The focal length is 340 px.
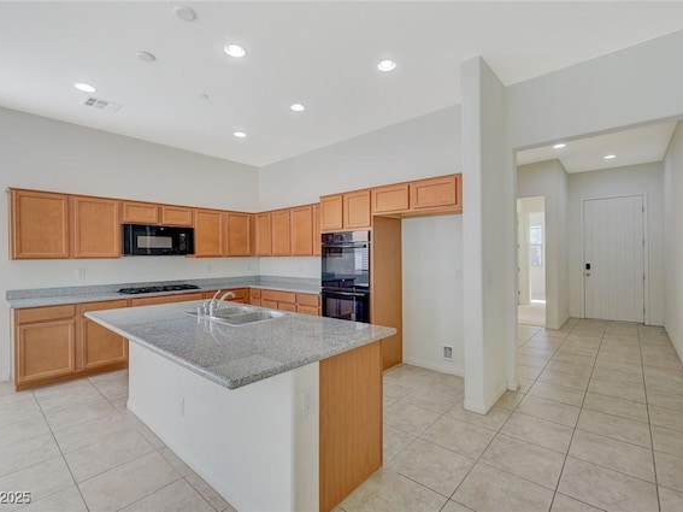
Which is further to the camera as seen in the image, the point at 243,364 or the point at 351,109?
the point at 351,109

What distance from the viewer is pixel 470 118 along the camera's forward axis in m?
2.96

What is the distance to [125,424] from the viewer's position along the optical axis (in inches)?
114

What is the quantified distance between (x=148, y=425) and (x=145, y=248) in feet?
8.51

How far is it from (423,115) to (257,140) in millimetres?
2414

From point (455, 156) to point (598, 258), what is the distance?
4728 millimetres

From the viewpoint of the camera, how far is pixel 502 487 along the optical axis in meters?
2.04

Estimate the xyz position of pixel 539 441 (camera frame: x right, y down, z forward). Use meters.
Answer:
(1.48, 1.39, 2.51)

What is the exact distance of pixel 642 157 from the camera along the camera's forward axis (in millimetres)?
5579

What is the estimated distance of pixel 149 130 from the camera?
461cm

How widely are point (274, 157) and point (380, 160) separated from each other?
7.28ft

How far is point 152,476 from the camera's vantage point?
7.32 ft

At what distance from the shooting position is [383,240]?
13.6 feet

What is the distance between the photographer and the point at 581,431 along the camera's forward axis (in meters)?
2.63

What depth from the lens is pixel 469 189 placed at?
297 centimetres

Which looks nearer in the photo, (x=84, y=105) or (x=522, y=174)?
(x=84, y=105)

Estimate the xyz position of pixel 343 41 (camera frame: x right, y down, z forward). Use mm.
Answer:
(22, -1695, 2676)

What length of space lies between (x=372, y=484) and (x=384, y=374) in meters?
1.93

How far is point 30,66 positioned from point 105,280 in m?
2.58

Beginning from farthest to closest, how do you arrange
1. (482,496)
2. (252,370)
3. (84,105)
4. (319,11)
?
(84,105) > (319,11) > (482,496) > (252,370)

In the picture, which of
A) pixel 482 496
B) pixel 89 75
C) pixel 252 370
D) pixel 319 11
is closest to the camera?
pixel 252 370

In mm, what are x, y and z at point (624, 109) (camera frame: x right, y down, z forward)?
(2364, -1226, 2775)

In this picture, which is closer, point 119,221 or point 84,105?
point 84,105
